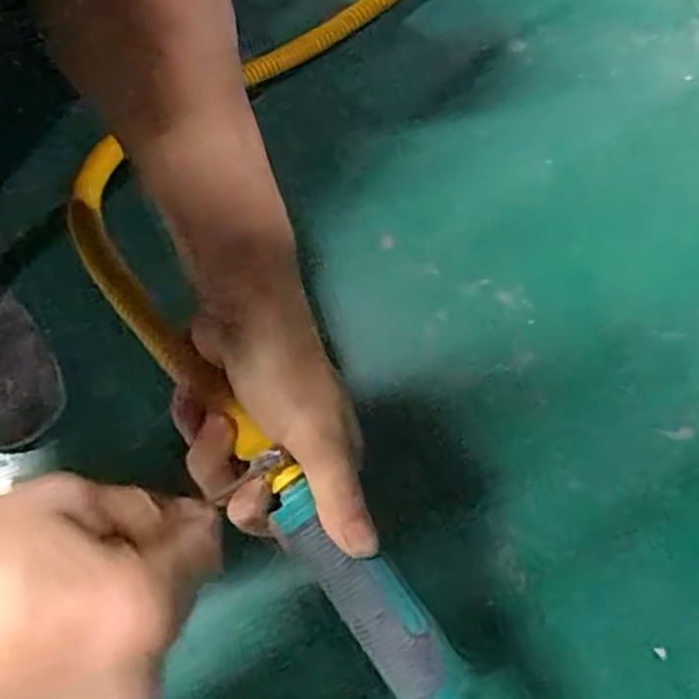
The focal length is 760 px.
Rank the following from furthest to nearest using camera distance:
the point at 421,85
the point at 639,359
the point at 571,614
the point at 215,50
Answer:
the point at 421,85 → the point at 639,359 → the point at 571,614 → the point at 215,50

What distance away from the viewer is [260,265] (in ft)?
1.080

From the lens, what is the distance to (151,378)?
1.746ft

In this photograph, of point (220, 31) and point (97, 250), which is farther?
point (97, 250)

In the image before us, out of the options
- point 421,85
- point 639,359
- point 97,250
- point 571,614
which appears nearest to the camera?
point 97,250

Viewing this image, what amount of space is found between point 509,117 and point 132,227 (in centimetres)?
36.1

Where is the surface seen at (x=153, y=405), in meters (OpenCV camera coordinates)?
(-0.138, 0.036, 0.532)

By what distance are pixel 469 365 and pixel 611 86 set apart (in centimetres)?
27.5

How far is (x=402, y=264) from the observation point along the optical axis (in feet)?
1.848

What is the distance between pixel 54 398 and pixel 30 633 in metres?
0.310

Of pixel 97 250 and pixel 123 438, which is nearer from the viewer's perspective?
pixel 97 250

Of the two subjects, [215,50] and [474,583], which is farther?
[474,583]

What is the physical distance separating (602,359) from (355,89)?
10.93 inches

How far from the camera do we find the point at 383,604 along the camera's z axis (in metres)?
0.337

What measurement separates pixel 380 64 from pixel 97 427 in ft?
1.166

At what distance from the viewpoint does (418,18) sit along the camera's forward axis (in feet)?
2.003

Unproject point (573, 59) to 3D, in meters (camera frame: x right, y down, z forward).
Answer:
(0.190, -0.247, 0.623)

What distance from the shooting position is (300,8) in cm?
60.0

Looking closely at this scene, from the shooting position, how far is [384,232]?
1.866ft

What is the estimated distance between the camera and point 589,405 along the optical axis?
0.537 meters

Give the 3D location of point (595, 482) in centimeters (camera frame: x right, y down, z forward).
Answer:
(16.2, 8.4, 52.3)

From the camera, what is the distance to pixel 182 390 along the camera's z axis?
1.164 ft

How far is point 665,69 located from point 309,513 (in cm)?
49.3
